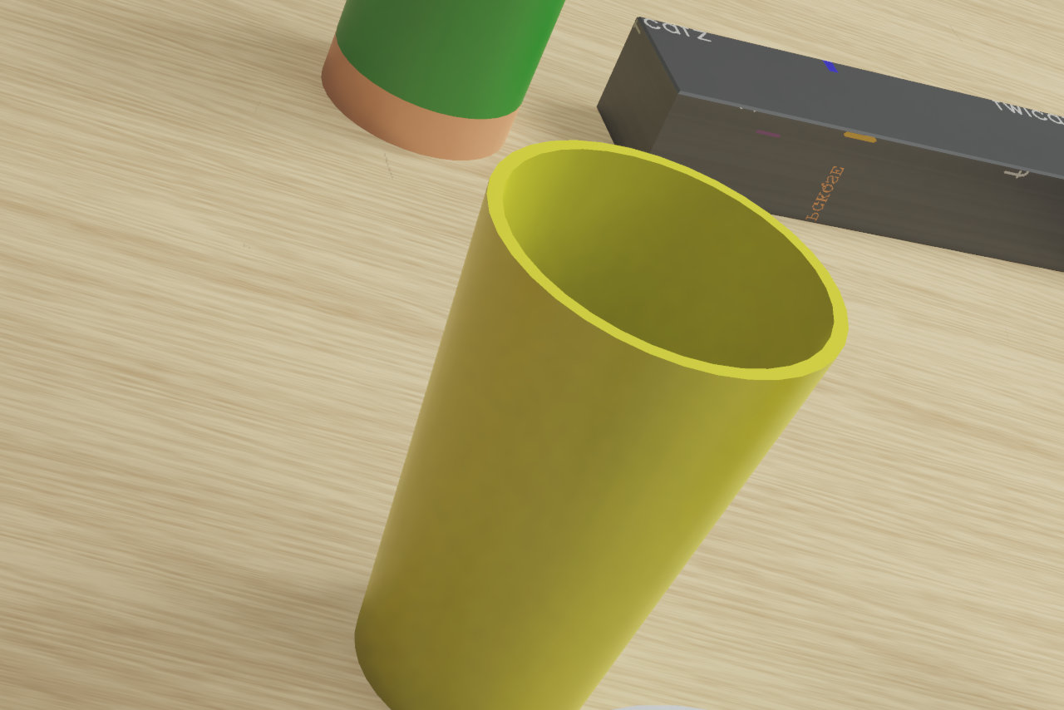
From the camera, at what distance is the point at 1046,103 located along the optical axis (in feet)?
2.696

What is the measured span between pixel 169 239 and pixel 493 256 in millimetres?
181

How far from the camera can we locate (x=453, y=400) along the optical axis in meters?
0.373

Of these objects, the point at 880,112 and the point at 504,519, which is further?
the point at 880,112

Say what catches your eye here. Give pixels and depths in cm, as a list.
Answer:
- cup (585, 422): 35.3 cm

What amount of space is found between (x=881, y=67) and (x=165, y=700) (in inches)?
18.94

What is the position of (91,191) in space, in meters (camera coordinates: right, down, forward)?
(-0.114, -0.042, 0.519)

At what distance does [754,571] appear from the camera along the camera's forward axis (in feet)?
1.623

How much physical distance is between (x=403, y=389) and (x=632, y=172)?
0.403 feet

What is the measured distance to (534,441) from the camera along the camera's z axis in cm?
36.0

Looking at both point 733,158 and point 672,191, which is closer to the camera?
point 672,191

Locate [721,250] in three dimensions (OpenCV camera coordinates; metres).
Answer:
(0.038, -0.021, 0.403)

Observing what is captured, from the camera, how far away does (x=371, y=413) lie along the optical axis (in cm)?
48.8

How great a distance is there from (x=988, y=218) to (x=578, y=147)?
316 mm

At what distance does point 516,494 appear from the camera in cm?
36.8

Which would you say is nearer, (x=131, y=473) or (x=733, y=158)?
(x=131, y=473)

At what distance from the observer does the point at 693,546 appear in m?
0.386

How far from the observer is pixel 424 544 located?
1.276 feet
